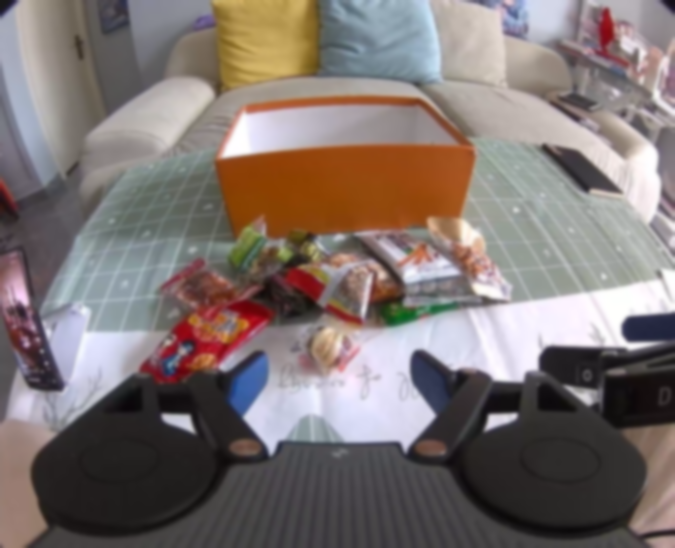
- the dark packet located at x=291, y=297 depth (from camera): 29.0 cm
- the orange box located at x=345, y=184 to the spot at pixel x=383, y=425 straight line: 24.5 cm
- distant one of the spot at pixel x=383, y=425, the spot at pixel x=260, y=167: The spot at pixel x=260, y=167
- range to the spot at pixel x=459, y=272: 28.6 cm
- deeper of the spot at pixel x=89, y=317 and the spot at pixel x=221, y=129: The spot at pixel x=221, y=129
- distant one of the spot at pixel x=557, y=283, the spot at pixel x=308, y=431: The spot at pixel x=557, y=283
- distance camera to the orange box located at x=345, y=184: 33.4 cm
